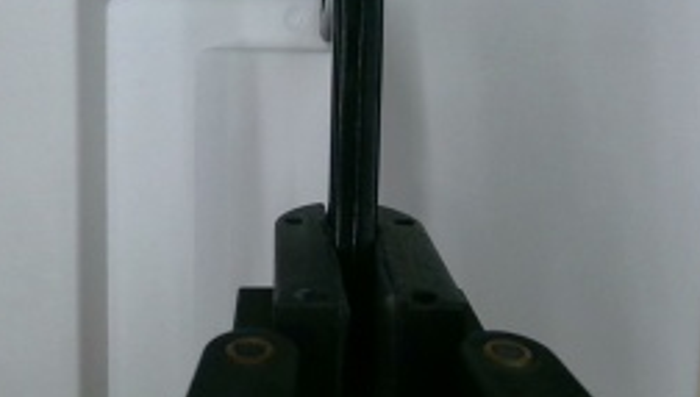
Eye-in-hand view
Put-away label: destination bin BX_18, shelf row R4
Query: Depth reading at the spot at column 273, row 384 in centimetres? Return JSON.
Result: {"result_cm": 6.5}
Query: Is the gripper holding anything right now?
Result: Yes, it appears to be holding a thin, upright black object between its jaws.
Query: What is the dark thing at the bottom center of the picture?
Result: A black gripper
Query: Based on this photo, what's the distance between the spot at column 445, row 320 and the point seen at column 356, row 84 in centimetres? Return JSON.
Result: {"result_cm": 3.7}
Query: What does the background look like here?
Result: A plain whitish panelled surface
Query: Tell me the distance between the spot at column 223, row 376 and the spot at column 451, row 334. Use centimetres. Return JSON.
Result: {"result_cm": 2.9}
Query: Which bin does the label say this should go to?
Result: The label says it should go to bin BX_18.
